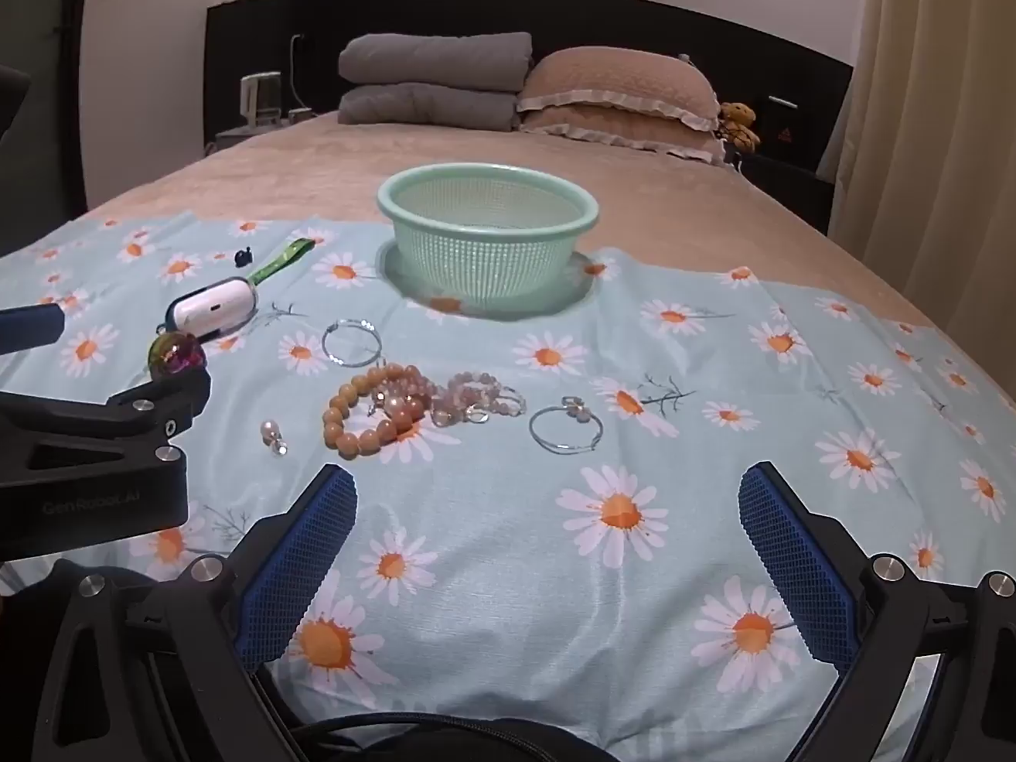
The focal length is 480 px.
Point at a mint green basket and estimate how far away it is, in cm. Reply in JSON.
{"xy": [487, 243], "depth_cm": 35.9}
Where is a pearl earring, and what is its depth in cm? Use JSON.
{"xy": [273, 436], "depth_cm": 23.8}
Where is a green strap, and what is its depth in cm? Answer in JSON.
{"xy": [283, 261], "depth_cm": 41.3}
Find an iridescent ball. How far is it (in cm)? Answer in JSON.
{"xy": [176, 355], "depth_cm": 25.4}
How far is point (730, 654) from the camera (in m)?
0.165
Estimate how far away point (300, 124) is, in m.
1.303
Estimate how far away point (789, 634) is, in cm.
17.1
